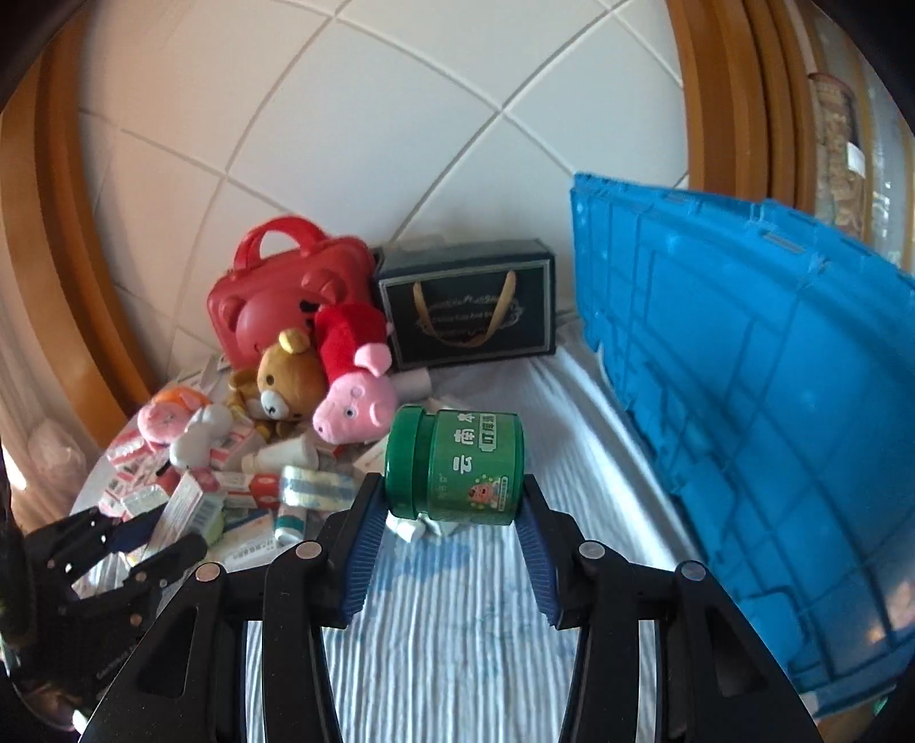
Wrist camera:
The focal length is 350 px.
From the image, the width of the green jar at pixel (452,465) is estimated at 4.2 centimetres.
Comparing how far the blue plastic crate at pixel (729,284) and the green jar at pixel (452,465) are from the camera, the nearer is the green jar.
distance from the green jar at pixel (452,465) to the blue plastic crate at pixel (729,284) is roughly 19.8 centimetres
